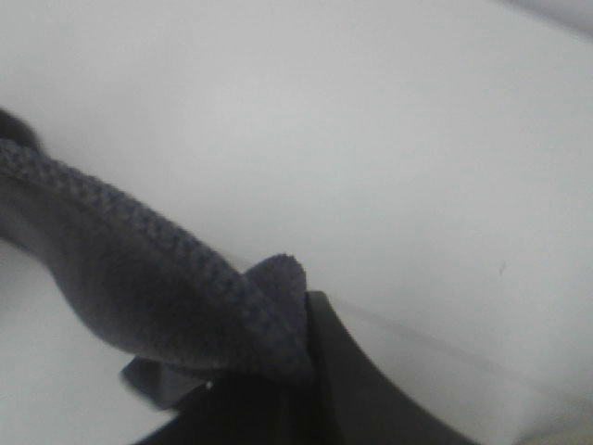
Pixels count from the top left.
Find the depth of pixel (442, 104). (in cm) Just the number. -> 43.1
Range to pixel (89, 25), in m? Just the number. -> 0.375
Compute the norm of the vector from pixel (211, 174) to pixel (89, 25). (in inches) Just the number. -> 6.5
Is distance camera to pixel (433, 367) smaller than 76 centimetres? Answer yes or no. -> Yes.
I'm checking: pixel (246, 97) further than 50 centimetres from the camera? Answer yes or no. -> No.
